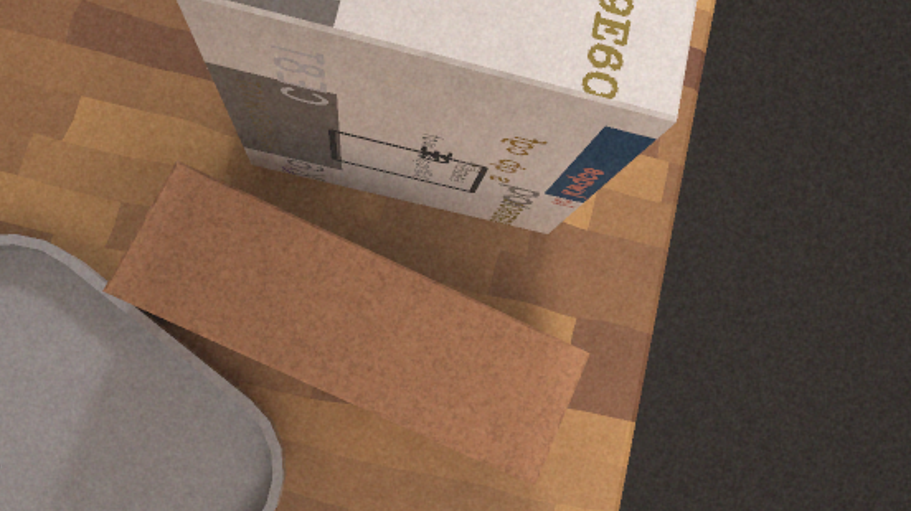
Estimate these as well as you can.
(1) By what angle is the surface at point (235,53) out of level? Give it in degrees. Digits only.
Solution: 90
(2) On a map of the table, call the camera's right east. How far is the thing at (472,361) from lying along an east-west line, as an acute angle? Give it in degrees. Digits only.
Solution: 25
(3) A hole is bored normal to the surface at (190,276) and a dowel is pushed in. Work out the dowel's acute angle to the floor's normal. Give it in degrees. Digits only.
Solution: 0
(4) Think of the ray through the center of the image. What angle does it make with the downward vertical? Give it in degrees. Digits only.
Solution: 11
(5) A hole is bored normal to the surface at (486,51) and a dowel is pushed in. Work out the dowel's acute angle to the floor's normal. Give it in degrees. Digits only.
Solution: 0
